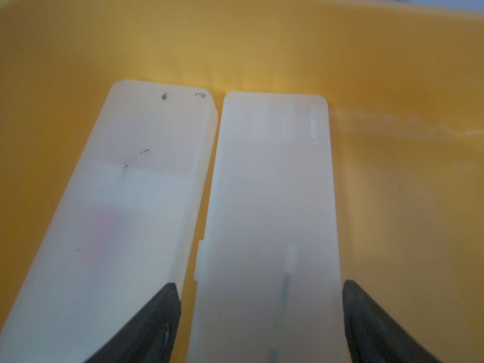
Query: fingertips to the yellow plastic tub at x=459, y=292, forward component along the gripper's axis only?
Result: 0.7 in
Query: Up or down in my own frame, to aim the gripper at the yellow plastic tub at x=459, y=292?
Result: down
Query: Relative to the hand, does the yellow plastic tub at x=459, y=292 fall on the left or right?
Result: right
